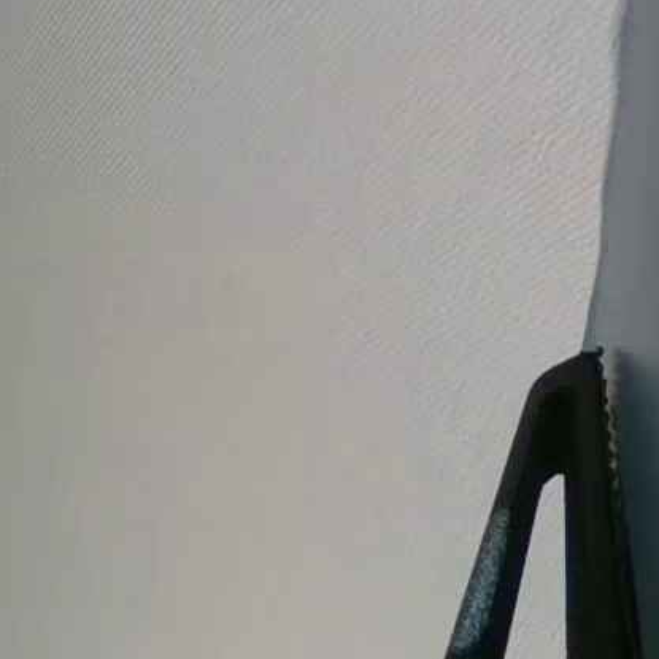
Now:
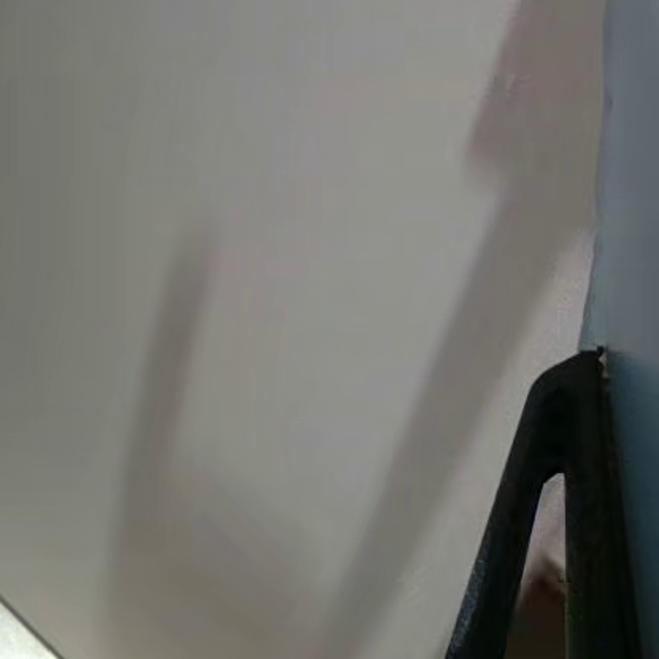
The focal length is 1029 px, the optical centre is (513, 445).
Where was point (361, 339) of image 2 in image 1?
out of view
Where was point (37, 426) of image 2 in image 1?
out of view
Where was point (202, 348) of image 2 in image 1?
out of view
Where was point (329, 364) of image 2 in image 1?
out of view
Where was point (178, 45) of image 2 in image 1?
out of view
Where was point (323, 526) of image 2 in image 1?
out of view
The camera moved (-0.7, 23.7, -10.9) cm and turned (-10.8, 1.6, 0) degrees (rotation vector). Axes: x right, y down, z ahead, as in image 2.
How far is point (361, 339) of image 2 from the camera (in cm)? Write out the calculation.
Same point in image 1: out of view, so can't triangulate
Depth by eye ≈ 48.9 cm
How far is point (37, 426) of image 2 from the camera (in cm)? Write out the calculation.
Same point in image 1: out of view, so can't triangulate
Depth by eye ≈ 71.2 cm
